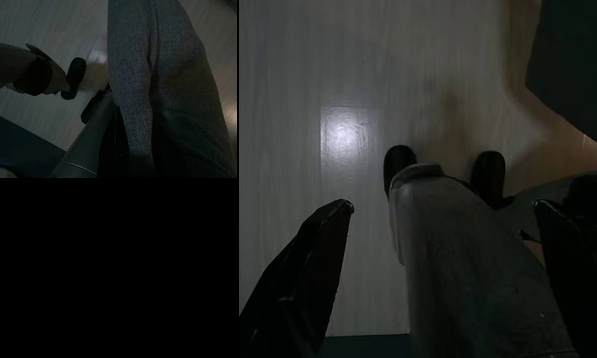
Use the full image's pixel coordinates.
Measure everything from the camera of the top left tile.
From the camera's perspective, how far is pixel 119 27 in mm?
101

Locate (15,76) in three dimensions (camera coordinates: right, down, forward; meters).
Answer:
(-0.182, -0.020, 0.264)

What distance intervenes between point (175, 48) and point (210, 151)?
0.069m

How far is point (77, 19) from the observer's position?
0.628 meters

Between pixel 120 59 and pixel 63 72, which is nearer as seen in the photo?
pixel 120 59

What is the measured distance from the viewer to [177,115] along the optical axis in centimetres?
10.1

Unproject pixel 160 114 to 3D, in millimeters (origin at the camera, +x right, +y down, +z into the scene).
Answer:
(29, 19, 104)

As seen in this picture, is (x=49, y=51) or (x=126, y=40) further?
(x=49, y=51)

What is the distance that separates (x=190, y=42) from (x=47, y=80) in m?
0.309

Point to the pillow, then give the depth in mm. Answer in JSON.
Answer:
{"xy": [166, 93], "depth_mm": 104}

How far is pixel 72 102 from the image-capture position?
2.168 feet

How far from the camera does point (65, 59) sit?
2.139 feet

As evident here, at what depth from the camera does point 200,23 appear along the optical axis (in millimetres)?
588

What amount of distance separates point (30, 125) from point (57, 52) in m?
0.358

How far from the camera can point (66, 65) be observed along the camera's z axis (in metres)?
0.654

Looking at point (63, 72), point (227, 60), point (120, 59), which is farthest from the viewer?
point (227, 60)

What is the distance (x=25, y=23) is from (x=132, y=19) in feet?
2.437

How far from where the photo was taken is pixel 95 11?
615mm
